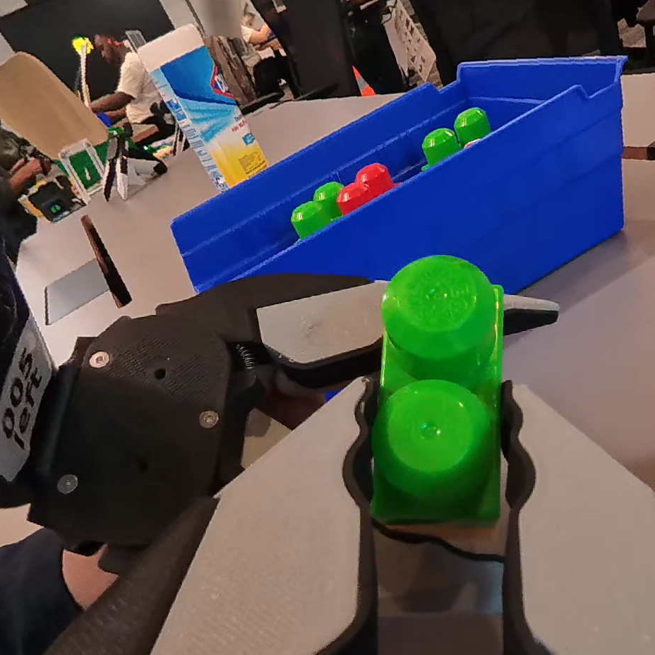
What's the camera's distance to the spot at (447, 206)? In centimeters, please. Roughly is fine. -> 33 cm
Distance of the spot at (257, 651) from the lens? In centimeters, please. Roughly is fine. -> 7 cm
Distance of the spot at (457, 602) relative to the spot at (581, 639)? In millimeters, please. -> 163 mm
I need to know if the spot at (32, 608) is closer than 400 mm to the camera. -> Yep
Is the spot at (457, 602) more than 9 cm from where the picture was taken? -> Yep
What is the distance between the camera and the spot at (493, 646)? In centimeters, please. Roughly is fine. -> 18 cm
